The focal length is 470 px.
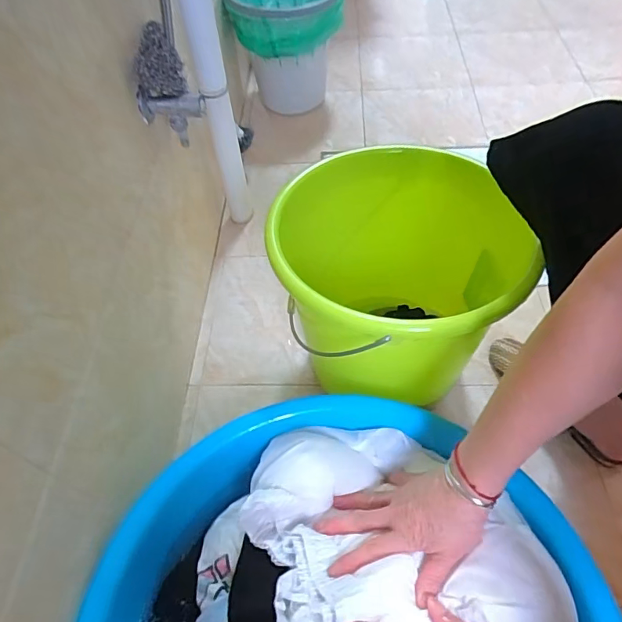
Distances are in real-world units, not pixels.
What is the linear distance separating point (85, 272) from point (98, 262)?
0.074 ft

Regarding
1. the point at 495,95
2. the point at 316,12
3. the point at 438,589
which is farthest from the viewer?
the point at 495,95

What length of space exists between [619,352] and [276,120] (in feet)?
3.56

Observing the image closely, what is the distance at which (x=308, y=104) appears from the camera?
167.0 cm

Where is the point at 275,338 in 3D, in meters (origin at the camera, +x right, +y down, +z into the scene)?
(-0.063, 0.048, 0.822)

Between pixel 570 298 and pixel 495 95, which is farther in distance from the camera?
pixel 495 95

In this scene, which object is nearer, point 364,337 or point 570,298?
point 570,298

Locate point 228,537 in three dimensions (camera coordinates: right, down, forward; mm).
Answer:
(-93, 256, 526)

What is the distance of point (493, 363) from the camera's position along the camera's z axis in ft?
2.50

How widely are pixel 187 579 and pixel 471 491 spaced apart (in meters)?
0.33

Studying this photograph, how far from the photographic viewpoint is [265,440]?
561 mm

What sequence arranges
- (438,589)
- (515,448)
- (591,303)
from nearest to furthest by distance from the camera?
(591,303), (515,448), (438,589)

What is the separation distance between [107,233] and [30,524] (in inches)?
11.51

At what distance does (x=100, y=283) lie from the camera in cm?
50.2

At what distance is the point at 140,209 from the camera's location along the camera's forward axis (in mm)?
609

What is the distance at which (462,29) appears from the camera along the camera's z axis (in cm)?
144.4

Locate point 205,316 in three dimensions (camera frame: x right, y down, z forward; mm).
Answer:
(-189, 11, 839)

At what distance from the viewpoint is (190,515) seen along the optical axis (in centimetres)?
53.9

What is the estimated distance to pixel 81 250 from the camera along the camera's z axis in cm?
45.9

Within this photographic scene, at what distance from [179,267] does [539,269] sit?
1.716 feet

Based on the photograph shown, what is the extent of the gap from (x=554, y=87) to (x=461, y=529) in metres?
1.21

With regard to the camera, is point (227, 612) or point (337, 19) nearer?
point (227, 612)

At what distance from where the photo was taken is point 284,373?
774 millimetres
